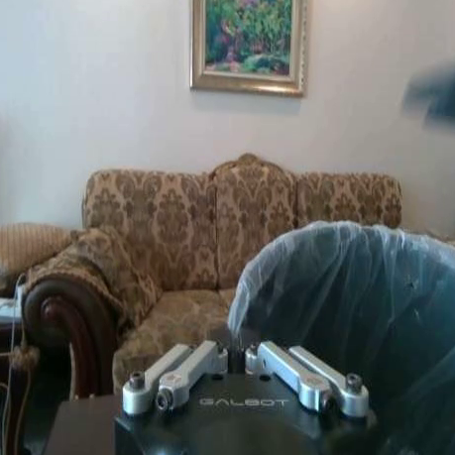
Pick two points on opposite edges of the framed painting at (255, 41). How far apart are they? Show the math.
True size ≈ 78.9 cm
Opposite edges: (192, 39), (305, 43)
Apparent size = √((305 − 192)² + (43 − 39)²) = 113 px
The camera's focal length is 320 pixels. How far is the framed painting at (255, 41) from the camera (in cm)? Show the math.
Depth = focal length × true size / apparent size = 320 × 78.9 / 113 = 223.4 cm
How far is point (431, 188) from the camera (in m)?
2.545
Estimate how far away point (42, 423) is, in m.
1.320
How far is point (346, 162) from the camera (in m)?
2.388
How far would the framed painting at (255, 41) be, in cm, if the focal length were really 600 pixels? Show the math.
Depth = focal length × true size / apparent size = 600 × 78.9 / 113 = 418.9 cm
